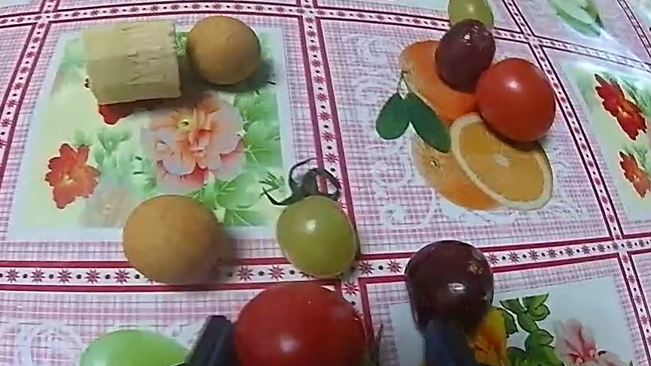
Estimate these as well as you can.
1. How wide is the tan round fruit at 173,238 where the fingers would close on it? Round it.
Approximately 3 cm.
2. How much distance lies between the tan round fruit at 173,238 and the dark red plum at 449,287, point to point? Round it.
~8 cm
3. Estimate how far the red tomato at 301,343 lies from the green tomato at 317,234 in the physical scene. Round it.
Just about 3 cm.
